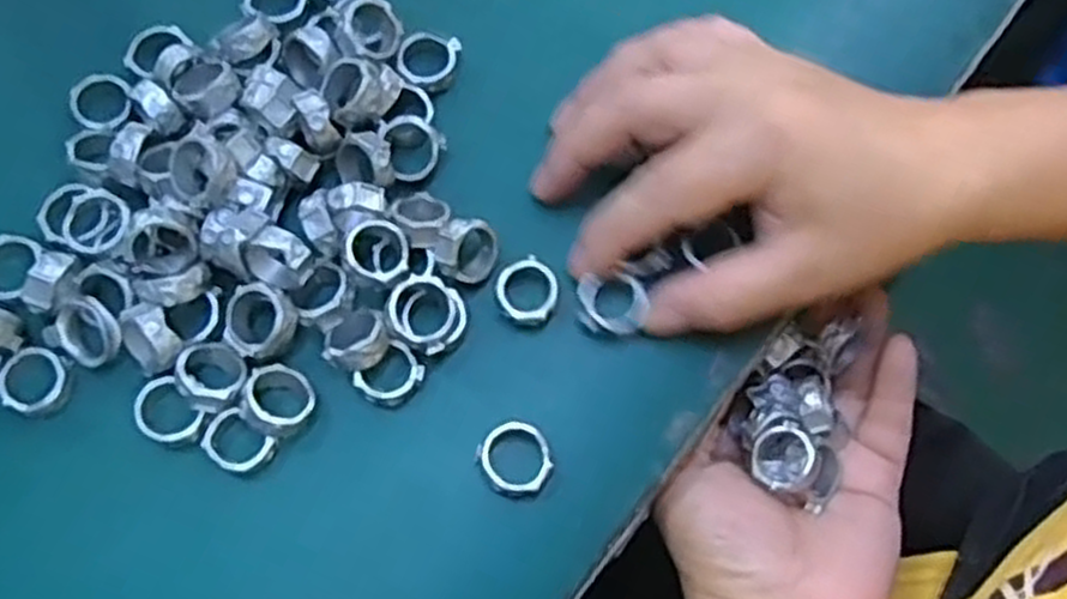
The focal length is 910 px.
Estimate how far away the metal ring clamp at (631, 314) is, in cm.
30.5
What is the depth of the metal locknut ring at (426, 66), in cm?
33.2
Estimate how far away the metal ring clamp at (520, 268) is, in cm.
30.7
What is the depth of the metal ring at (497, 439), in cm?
28.8
